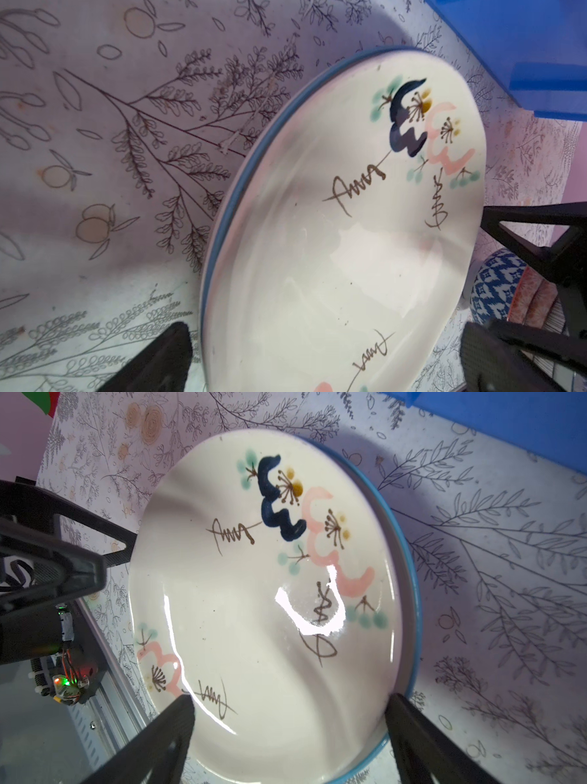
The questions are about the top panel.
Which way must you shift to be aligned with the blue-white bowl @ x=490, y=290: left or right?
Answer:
Right.
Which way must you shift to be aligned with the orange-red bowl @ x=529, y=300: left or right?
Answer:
Right.
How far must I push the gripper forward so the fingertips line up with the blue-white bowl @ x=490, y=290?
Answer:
0.147 metres.
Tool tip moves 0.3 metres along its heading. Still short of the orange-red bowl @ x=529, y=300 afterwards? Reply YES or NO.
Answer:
NO.
